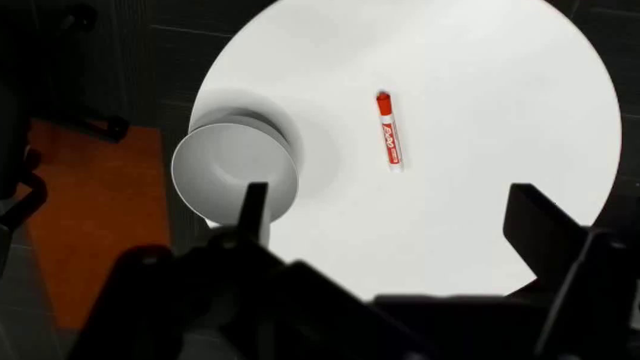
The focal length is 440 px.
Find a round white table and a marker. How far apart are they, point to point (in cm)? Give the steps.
Round white table: pixel (516, 53), depth ~ 53.0 cm
Marker: pixel (390, 133), depth ~ 59.1 cm
Difference in the image plane ~ 16.8 cm
Depth difference = 59.1 - 53.0 = 6.1 cm
Total distance = sqrt(difference in the image plane**2 + depth difference**2) = sqrt(16.8**2 + 6.1**2) = 17.9 cm
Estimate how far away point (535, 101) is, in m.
0.559
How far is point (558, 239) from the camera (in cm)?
12.7
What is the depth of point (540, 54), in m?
0.528
